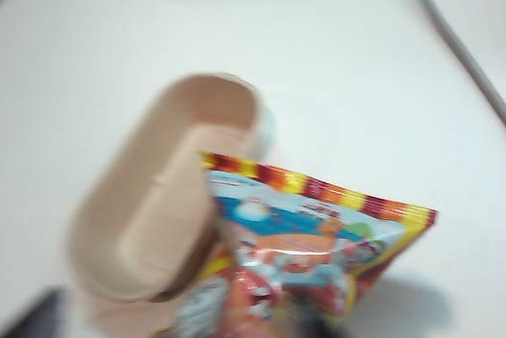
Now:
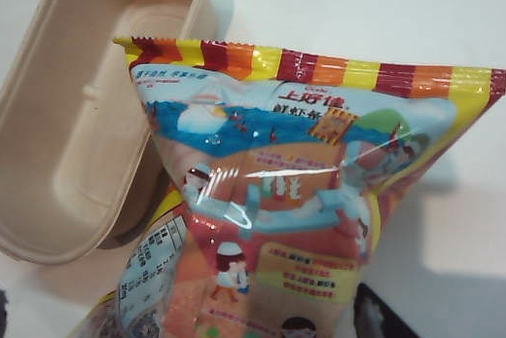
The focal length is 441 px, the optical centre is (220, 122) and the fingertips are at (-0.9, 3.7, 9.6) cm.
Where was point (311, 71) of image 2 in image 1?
[322, 192]
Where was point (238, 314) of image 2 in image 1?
[262, 332]
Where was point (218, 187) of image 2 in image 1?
[258, 254]
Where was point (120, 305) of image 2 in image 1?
[179, 327]
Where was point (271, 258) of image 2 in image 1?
[285, 301]
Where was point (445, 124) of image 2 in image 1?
[396, 237]
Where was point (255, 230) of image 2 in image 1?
[278, 282]
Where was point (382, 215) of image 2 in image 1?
[358, 291]
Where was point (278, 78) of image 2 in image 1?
[301, 193]
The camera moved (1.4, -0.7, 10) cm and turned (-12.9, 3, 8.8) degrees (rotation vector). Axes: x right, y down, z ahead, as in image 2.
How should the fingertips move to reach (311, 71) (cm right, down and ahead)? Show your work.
Same point in image 1: (322, 192)
Lens distortion: small, but the point shifts too little to triangulate reliably
Depth ≈ 15.9 cm
Right of the camera = (x − centre x) × depth / focal length = (311 − 220) × 15.9 / 441 = 3.3 cm
Down from the camera = (y − centre y) × depth / focal length = (71 − 122) × 15.9 / 441 = -1.8 cm
Offset = (right, down, depth) − fingertips = (3.3, -1.8, 15.9) − (-0.9, 3.7, 9.6) = (4.2, -5.5, 6.3) cm
Would closing now pinch that exact spot? no
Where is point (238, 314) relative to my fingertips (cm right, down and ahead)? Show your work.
Same point in image 1: (262, 332)
Lens distortion: small
Corrected for the turn = (262, 332) rotated by (12.9, -3, -8.8) degrees = (258, 214)
Disparity in y = 214 − 314 = -100 px
Pixels from centre = 214 − 122 = 92 px
Depth = (focal length × move down − pixels from centre × move ahead) / disparity = (441 × (-0.7) − 92 × 10) / (-100) = (-308.7 − 920) / (-100) = -1228.7 / (-100) = 12.3 cm
Right of the camera = (x − centre x) × depth / focal length = (238 − 220) × 12.3 / 441 = 0.5 cm
Down from the camera = (y − centre y) × depth / focal length = (314 − 122) × 12.3 / 441 = 5.4 cm
Offset = (right, down, depth) − fingertips = (0.5, 5.4, 12.3) − (-0.9, 3.7, 9.6) = (1.4, 1.7, 2.7) cm
Would closing now pinch that exact spot? no
